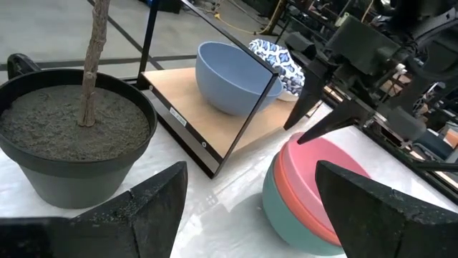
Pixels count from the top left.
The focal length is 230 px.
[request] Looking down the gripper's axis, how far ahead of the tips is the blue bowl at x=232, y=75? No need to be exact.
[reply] 23 centimeters
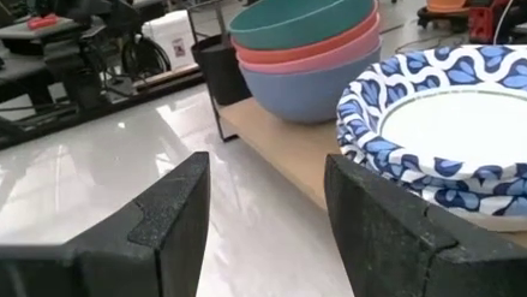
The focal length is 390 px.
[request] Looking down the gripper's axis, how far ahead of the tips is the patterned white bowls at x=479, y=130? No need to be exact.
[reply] 17 centimeters
